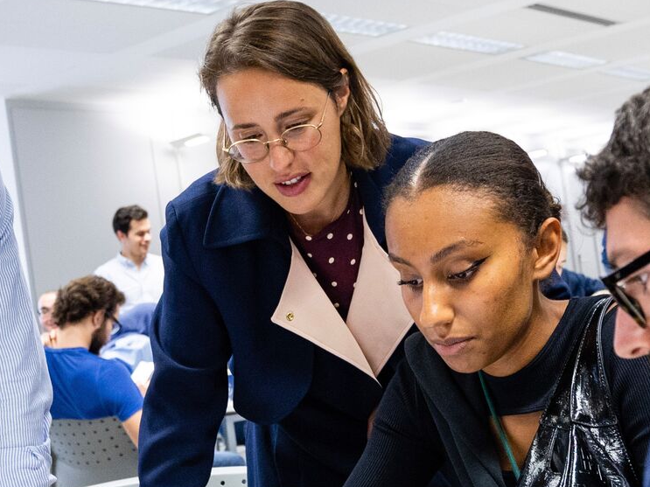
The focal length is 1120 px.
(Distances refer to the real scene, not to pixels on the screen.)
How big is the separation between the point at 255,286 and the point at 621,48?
915 cm

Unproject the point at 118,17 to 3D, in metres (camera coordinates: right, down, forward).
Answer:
(-1.30, -1.42, 7.29)

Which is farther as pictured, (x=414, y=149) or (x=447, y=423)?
(x=414, y=149)

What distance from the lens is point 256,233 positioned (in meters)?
1.76

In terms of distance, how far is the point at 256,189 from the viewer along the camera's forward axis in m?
1.79

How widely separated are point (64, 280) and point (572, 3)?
15.0ft

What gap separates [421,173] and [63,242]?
8168 mm

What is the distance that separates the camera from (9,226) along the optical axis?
179cm

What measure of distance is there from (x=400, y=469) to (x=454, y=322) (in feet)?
0.86

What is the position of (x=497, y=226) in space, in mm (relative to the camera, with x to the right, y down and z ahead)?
(219, -22, 1421)

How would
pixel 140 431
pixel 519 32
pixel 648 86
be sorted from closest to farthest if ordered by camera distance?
pixel 648 86 → pixel 140 431 → pixel 519 32

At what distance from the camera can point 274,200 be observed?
177 cm

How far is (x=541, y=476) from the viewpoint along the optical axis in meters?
1.32

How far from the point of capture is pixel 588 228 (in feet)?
2.76

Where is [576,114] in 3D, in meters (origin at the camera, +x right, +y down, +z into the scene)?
(3.10, -1.58, 13.81)

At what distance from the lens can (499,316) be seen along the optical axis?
1.40 meters

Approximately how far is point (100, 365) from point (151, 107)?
19.4ft

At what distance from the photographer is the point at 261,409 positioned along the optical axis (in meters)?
1.79

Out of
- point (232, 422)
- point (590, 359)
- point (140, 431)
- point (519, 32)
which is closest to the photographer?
point (590, 359)

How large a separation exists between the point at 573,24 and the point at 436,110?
3356 millimetres

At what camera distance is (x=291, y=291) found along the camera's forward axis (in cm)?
180

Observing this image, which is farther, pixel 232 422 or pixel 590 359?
pixel 232 422

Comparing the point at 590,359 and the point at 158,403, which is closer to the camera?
the point at 590,359
